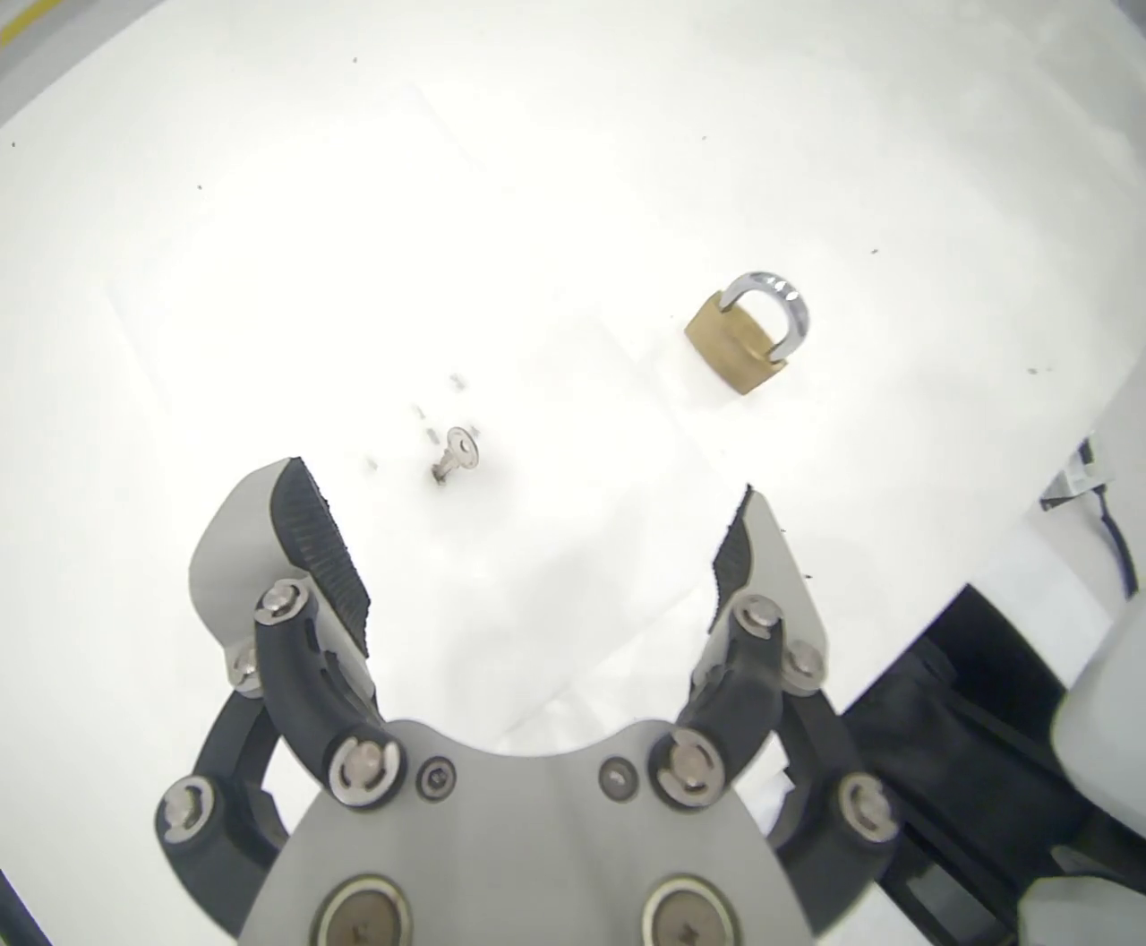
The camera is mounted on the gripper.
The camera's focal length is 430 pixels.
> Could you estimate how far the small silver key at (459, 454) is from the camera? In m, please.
About 0.194 m.
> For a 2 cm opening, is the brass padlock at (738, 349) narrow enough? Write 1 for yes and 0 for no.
0
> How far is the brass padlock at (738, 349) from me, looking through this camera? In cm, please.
Maybe 18.7 cm.
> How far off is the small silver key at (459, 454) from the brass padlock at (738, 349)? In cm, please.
Straight line: 13.3 cm.
